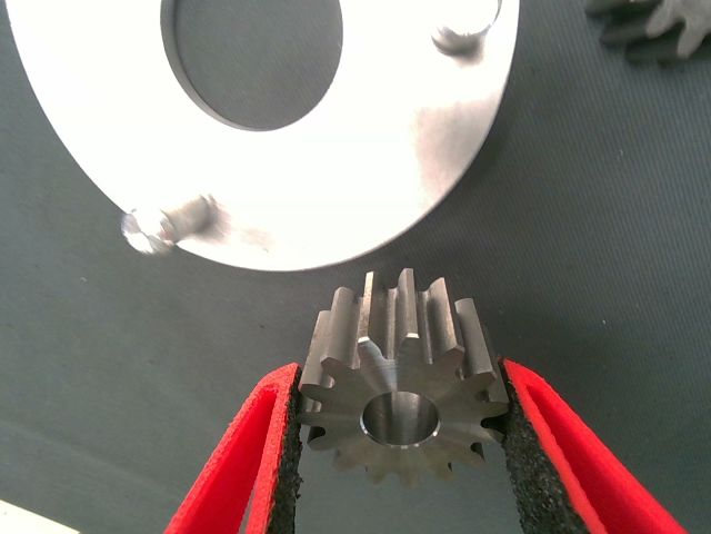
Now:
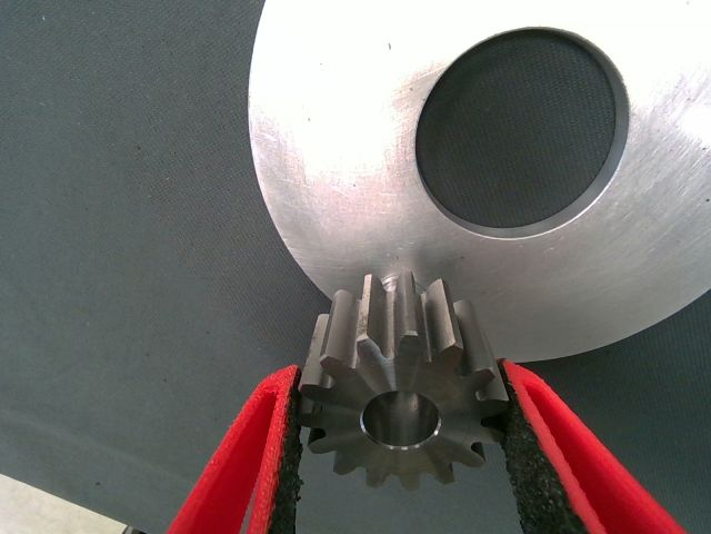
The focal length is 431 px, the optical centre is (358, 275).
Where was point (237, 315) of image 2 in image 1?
[60, 248]
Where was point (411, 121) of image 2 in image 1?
[151, 26]
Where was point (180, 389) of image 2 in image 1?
[26, 336]
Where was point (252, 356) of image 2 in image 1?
[83, 292]
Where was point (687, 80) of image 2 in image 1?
out of view
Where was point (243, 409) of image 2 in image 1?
on the gripper
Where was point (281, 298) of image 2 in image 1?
[95, 226]
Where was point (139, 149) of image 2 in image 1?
out of view
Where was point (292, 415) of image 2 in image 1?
on the gripper
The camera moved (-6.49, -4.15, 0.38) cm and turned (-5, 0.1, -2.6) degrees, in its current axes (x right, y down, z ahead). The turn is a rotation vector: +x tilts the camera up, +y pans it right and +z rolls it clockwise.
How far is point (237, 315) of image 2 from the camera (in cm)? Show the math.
Match in image 1: (60, 248)
Lens distortion: small
Corrected for the turn = (60, 248) rotated by (5, -0.1, 2.6) degrees = (58, 196)
Disparity in x = 58 − 237 = -179 px
Pixels from centre = 58 − 358 = -300 px
Depth = (focal length × move right − pixels from centre × move ahead) / disparity = (431 × (-6.49) − (-300) × 0.38) / (-179) = (-2797.19 − (-114)) / (-179) = -2683.19 / (-179) = 15.0 cm
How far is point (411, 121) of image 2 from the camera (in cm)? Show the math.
Match in image 1: (151, 26)
Lens distortion: small
Corrected for the turn = (151, 26) rotated by (5, -0.1, 2.6) degrees = (151, -37)
Disparity in x = 151 − 411 = -260 px
Pixels from centre = 151 − 358 = -207 px
Depth = (focal length × move right − pixels from centre × move ahead) / disparity = (431 × (-6.49) − (-207) × 0.38) / (-260) = (-2797.19 − (-78.66)) / (-260) = -2718.53 / (-260) = 10.5 cm
